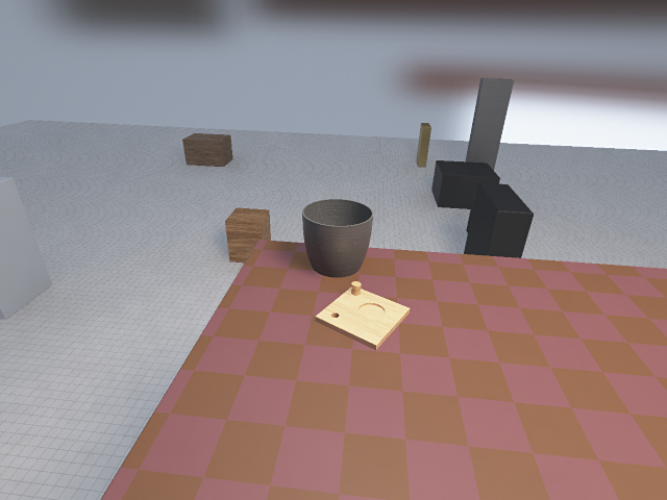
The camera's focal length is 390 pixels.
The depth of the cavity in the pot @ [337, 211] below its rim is 0.085 m.
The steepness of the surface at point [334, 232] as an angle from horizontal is 89°.
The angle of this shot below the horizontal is 28°.
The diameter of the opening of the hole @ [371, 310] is 0.035 m.
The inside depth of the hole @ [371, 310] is 0.003 m.
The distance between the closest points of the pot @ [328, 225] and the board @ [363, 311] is 0.032 m.
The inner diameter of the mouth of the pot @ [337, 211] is 0.102 m.
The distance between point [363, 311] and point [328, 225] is 0.128 m.
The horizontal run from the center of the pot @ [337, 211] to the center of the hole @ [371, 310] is 0.140 m.
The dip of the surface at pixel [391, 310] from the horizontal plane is 0°.
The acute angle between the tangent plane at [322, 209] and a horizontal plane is 89°.
